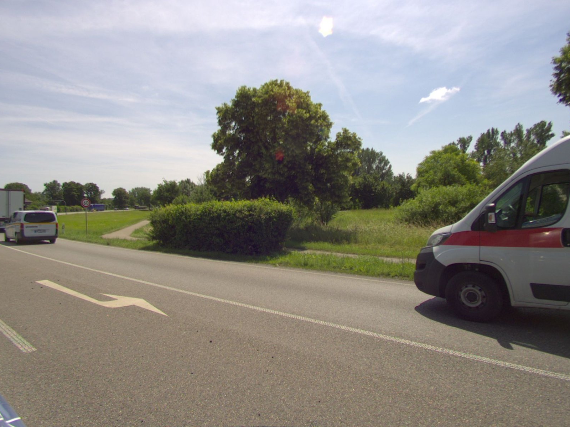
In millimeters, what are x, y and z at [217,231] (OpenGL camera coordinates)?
(-2598, -661, -13492)

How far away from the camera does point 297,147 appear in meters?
17.6

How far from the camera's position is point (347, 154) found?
64.0 feet

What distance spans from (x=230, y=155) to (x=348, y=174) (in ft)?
22.8

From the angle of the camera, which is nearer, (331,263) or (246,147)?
(331,263)

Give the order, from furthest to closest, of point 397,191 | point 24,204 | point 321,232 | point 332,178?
point 397,191, point 24,204, point 332,178, point 321,232

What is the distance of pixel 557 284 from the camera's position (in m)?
4.39

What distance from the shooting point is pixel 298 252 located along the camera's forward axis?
1477 cm

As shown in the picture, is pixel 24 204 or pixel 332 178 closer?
pixel 332 178

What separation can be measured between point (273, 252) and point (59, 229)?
528 inches

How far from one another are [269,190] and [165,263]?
36.7ft

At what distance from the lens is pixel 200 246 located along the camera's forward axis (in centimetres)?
1462

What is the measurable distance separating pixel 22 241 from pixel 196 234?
10602 mm

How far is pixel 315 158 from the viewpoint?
19.5 m

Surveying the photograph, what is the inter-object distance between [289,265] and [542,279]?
687 cm

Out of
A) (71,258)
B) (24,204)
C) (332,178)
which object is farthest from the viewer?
(24,204)

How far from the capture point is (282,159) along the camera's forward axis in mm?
18926

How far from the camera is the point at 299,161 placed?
61.3ft

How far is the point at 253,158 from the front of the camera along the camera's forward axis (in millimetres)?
21052

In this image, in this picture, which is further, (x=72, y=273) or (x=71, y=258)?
(x=71, y=258)

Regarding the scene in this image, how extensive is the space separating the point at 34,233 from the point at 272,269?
49.2 feet

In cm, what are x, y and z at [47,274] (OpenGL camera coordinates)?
(-616, -153, -892)

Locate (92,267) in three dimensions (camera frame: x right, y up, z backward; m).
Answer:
(-5.66, -1.55, -10.17)
